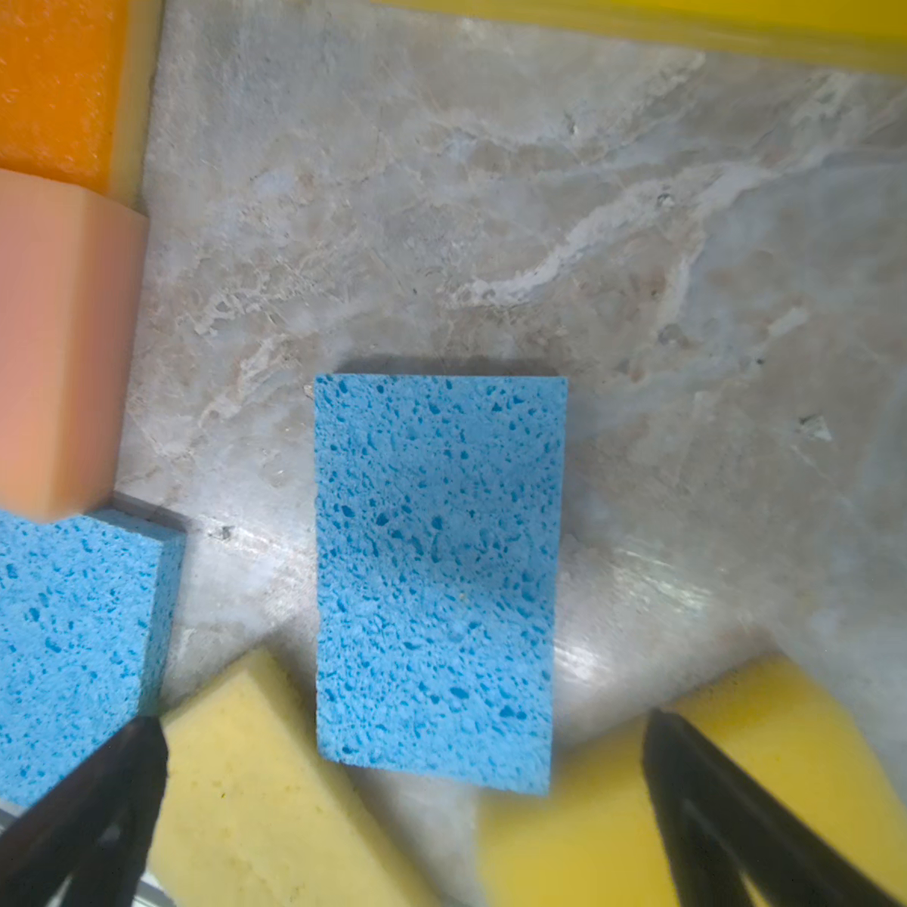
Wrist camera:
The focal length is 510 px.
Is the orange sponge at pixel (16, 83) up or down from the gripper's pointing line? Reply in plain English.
In the gripper frame, the vertical direction toward the orange sponge at pixel (16, 83) is up.
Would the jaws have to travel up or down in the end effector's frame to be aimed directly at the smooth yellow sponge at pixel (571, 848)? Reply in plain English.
In the end effector's frame, the vertical direction toward the smooth yellow sponge at pixel (571, 848) is down.
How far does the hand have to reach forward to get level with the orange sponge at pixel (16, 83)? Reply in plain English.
Projected onto the approach axis, the distance from the fingertips to the orange sponge at pixel (16, 83) comes to 13.4 centimeters.
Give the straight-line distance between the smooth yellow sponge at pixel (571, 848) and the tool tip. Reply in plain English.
The Euclidean distance from the gripper fingertips to the smooth yellow sponge at pixel (571, 848) is 9.4 centimeters.
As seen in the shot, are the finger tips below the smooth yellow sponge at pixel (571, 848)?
No.
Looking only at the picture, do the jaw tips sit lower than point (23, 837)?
No.
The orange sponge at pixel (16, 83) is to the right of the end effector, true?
No.
